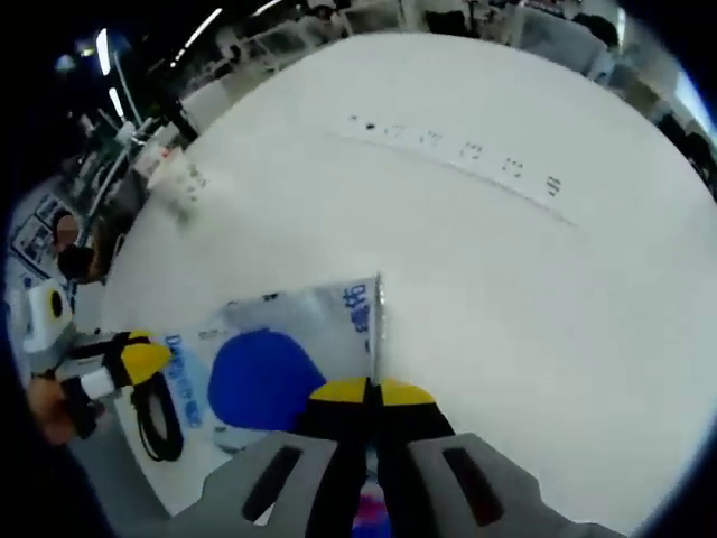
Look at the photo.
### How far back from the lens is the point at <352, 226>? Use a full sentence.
The estimated depth of the point at <352, 226> from the camera is 18.2 centimeters.

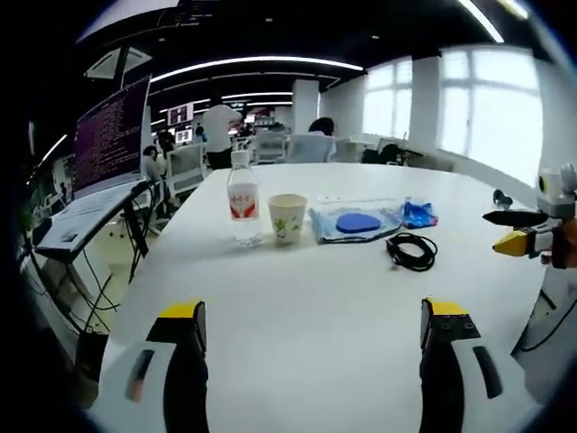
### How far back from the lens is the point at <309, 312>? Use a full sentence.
The estimated depth of the point at <309, 312> from the camera is 23.0 centimeters.

